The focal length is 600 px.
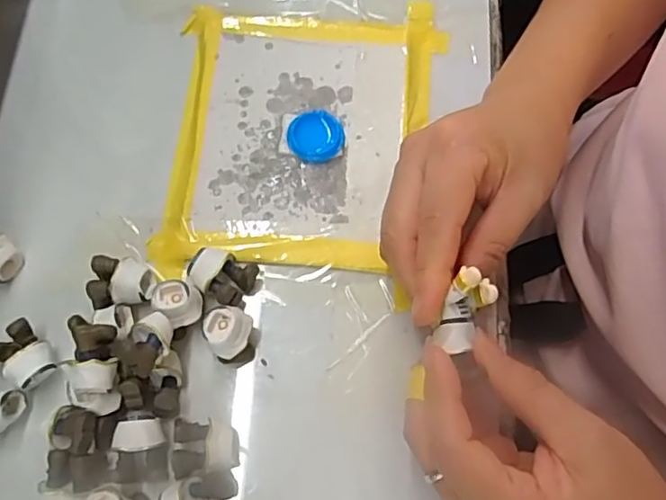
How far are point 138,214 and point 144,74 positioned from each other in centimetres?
8.7

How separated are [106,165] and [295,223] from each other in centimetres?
10.7

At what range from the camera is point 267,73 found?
33.7 cm

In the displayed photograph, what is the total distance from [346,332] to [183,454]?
0.092 metres

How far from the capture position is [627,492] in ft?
0.713

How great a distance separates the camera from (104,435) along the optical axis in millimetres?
260

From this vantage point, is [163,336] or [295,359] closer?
[163,336]

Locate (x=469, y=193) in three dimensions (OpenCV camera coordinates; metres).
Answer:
(0.054, -0.022, 0.239)

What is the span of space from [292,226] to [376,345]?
7.4cm

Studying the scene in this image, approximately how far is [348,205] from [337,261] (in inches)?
1.21

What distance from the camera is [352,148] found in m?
0.321

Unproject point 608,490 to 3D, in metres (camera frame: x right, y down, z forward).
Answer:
(0.099, 0.087, 0.215)

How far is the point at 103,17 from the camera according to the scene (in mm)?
351

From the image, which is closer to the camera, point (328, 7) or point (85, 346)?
point (85, 346)

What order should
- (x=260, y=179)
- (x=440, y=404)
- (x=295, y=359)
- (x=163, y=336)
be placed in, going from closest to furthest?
1. (x=440, y=404)
2. (x=163, y=336)
3. (x=295, y=359)
4. (x=260, y=179)

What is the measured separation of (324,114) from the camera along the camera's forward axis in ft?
1.051

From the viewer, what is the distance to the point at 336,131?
1.040 ft

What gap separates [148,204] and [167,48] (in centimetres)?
9.8

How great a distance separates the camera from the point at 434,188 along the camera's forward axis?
0.791 feet

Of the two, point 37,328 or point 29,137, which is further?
point 29,137

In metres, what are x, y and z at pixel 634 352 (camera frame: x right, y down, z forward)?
(0.143, 0.049, 0.285)

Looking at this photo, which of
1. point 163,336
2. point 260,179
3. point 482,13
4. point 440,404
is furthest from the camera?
point 482,13

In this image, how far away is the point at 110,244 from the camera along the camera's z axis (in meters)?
0.306
